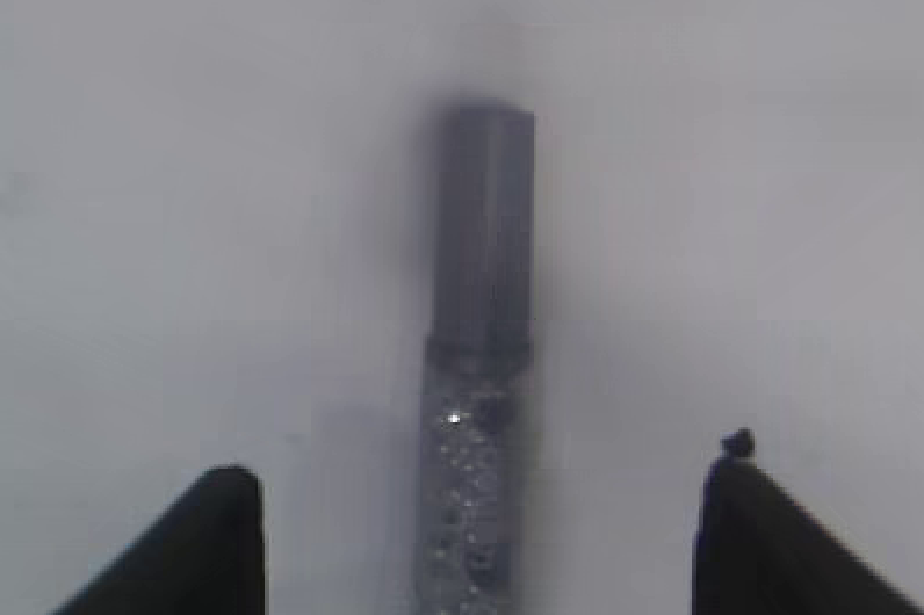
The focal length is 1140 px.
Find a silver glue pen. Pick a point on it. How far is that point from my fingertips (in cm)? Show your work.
Where the fingertips would meet: pixel (487, 582), depth: about 12.0 cm
Silver glue pen: pixel (474, 516), depth: about 13.9 cm
Ahead = object depth - fingertip depth = 13.9 - 12.0 = 1.9 cm
Right of the fingertips: about -0.1 cm
Down from the fingertips: about -0.2 cm
Total distance = sqrt(ahead^2 + right^2 + down^2) = sqrt(1.9^2 + (-0.1)^2 + (-0.2)^2) = 1.9 cm
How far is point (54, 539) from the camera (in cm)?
15.0
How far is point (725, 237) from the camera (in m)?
0.14
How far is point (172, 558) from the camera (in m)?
0.10
